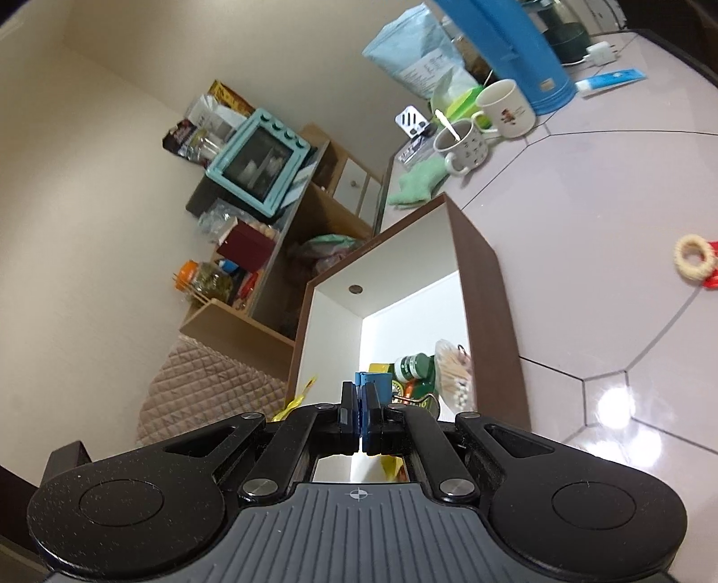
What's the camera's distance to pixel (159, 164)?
1128 millimetres.
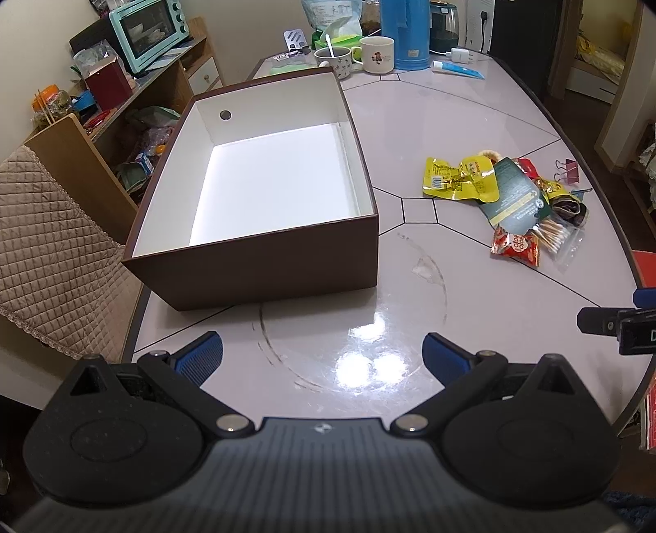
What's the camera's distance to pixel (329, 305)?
333 millimetres.
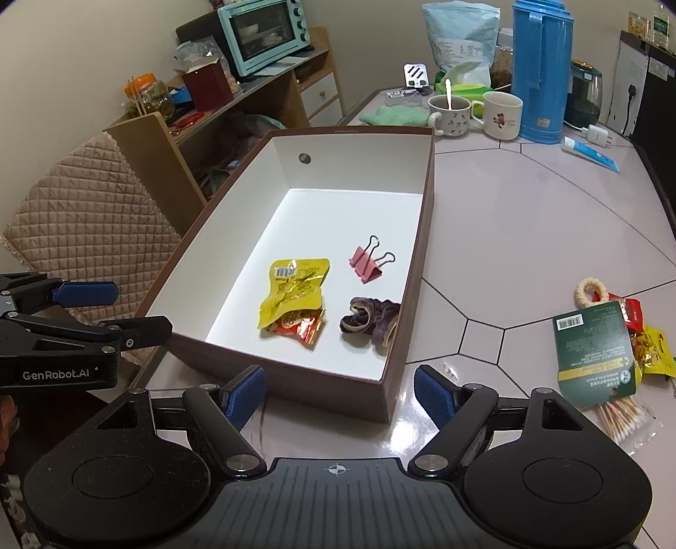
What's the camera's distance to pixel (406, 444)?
265 millimetres.
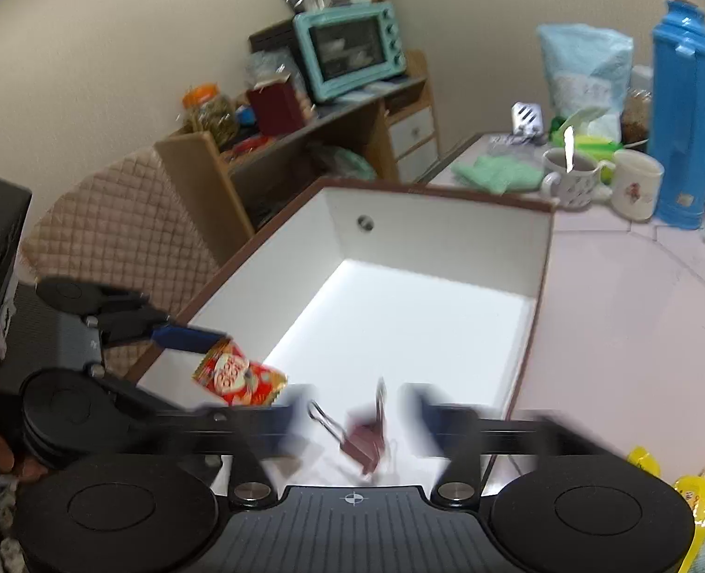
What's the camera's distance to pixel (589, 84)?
438 millimetres.
